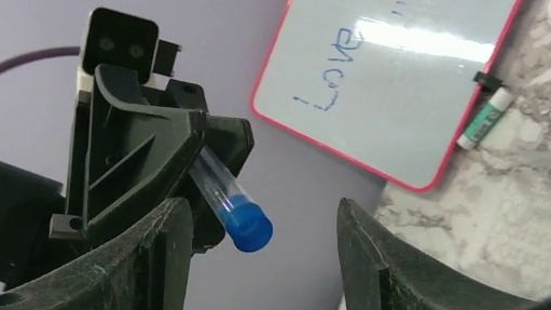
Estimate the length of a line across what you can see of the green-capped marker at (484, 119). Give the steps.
Real size ≈ 8.2 cm
Opposite edges: (462, 147), (509, 90)
Apparent size = sqrt((509 - 462)^2 + (147 - 90)^2) = 74 px
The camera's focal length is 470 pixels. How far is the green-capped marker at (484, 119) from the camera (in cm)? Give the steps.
Depth = focal length * real size / apparent size = 470 * 8.2 / 74 = 52.1 cm
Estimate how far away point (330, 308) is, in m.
0.774
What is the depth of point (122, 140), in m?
0.227
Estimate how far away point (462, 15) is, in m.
0.569
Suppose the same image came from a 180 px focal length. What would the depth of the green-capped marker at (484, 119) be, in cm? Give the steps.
Depth = focal length * real size / apparent size = 180 * 8.2 / 74 = 19.9 cm
